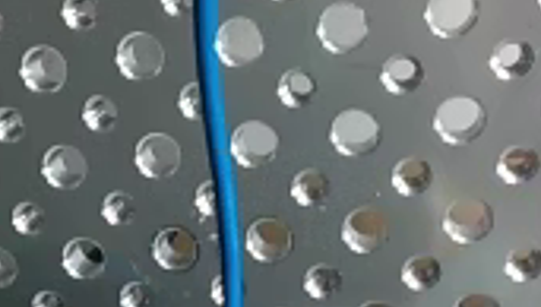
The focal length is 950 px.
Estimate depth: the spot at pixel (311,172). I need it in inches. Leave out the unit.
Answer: 7.5
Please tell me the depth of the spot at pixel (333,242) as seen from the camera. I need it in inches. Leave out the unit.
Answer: 7.6
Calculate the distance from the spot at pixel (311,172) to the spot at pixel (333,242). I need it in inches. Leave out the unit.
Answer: 0.6
